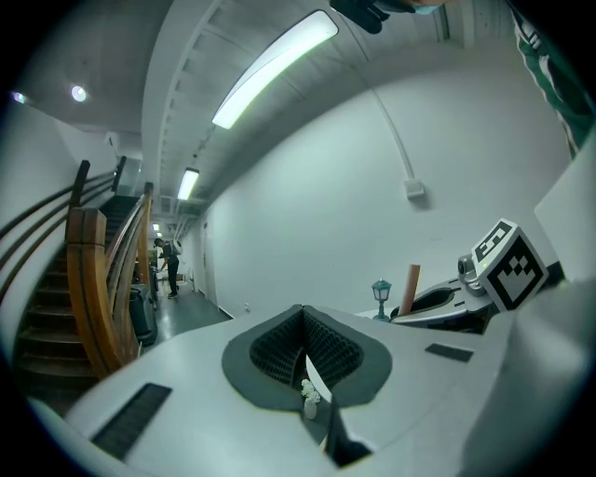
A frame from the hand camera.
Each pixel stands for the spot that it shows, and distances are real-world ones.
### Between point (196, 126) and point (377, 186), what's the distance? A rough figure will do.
Around 2022 millimeters, point to point.

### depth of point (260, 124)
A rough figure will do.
I'd say 1418 millimeters.

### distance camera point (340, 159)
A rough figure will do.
Maybe 877 millimeters.

